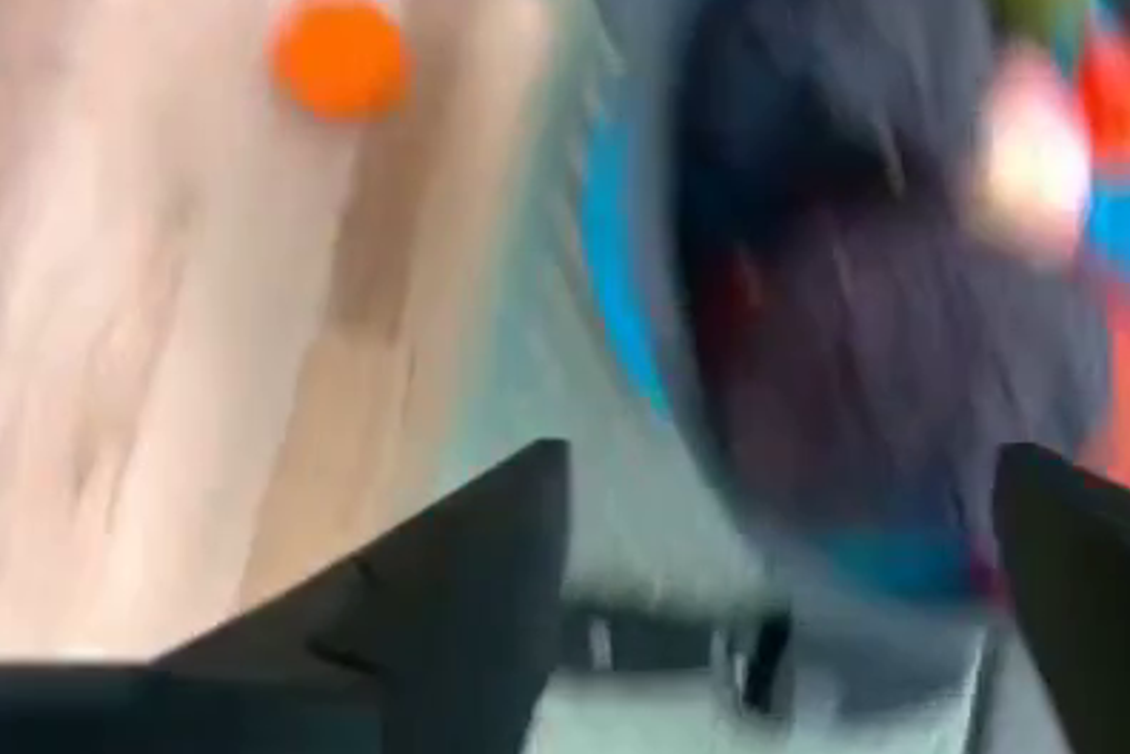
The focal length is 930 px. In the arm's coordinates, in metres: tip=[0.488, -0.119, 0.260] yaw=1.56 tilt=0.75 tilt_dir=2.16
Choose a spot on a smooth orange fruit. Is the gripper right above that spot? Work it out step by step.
Smooth orange fruit: pixel (338, 47)
Where the gripper would land: (266, 396)
Error right in the image ≈ 0.015 m
Error up in the image ≈ 0.118 m
Image right, in the arm's axes = (cos(yaw), sin(yaw)) = (cos(1.56), sin(1.56)) = (0.011, 1.000)
Image up, in the arm's axes = (-sin(yaw), cos(yaw)) = (-1.000, 0.011)
Move = error right · image right + error up · image up = 0.015 · (0.011, 1.000) + 0.118 · (-1.000, 0.011) = (-0.118, 0.016) m
New position = tip + move = (0.488, -0.119) + (-0.118, 0.016) = (0.370, -0.103) m
Distance to move = √((-0.118)² + 0.016²) = 0.119 m
Lined up (within 0.02 m)? 0.119 ≥ 0.02, so no
